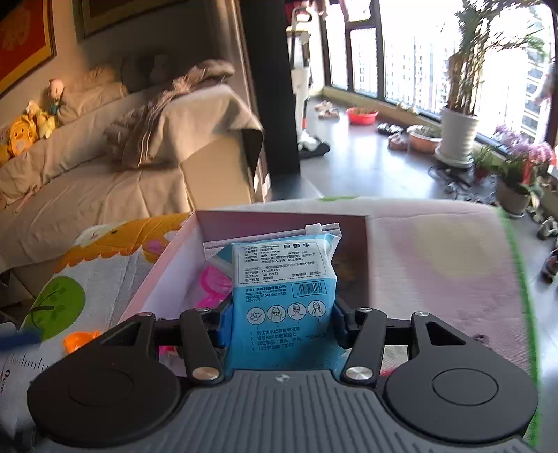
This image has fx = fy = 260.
The camera is separated from the sofa located at (105, 174) by 847 mm.
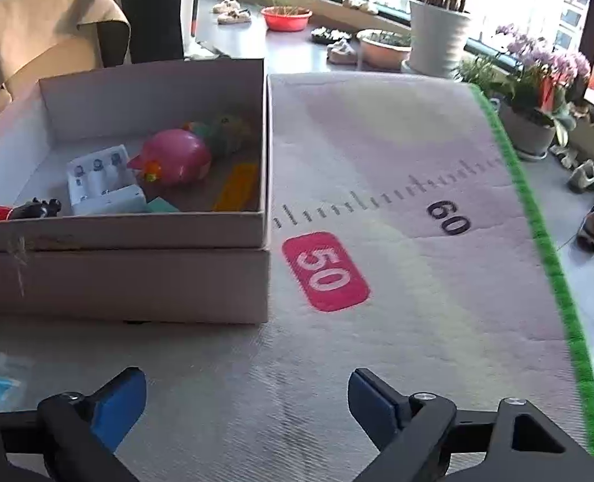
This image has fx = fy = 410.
The camera is separated from the surface at (47, 286) by 171 mm.
